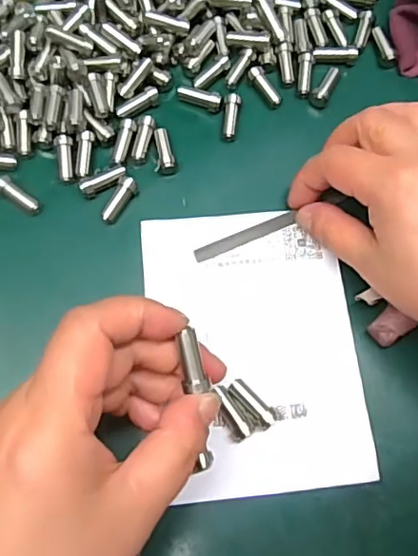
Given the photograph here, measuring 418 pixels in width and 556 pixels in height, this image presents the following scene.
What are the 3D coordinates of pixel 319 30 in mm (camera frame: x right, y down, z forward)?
(69, -155, 336)

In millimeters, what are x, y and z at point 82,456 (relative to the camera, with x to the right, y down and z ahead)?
(-40, 56, 189)

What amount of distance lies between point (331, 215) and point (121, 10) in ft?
0.583

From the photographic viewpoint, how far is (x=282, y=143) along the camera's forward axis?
0.328m

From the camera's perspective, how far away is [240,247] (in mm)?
308

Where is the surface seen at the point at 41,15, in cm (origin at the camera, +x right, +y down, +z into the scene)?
(-9.9, -15.5, 32.0)

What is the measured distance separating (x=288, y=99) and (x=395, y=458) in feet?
0.676

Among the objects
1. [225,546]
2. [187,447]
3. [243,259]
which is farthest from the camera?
[243,259]

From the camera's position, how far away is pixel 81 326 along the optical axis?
19.7 centimetres

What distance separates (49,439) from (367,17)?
302 millimetres

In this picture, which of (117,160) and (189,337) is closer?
(189,337)

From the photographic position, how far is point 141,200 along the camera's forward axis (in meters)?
0.312

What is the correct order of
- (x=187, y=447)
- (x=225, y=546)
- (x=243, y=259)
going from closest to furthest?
(x=187, y=447), (x=225, y=546), (x=243, y=259)

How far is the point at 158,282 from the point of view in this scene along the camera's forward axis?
29.9 centimetres

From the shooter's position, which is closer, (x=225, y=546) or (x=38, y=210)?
(x=225, y=546)

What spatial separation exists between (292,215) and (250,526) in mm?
155

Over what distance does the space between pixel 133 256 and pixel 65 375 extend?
4.79 inches

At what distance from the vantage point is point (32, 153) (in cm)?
32.0

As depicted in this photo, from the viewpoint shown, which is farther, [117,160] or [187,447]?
[117,160]

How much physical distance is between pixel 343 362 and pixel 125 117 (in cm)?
18.1

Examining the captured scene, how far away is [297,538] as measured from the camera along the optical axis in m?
0.274

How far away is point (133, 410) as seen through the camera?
0.248 m

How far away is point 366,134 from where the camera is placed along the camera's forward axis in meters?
0.271
